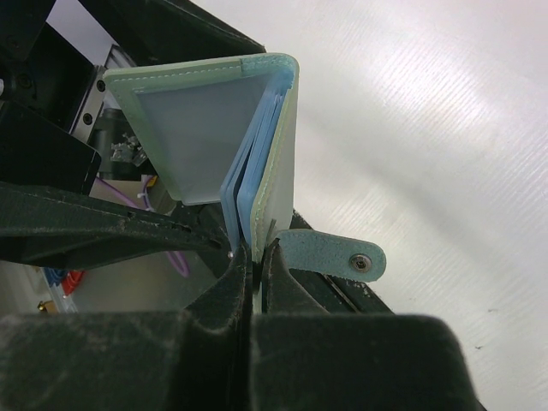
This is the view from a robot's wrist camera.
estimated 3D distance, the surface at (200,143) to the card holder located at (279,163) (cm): 5.8
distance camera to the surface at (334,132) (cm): 36.9
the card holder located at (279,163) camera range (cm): 12.1
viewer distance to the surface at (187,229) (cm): 12.9
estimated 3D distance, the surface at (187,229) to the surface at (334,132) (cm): 27.4
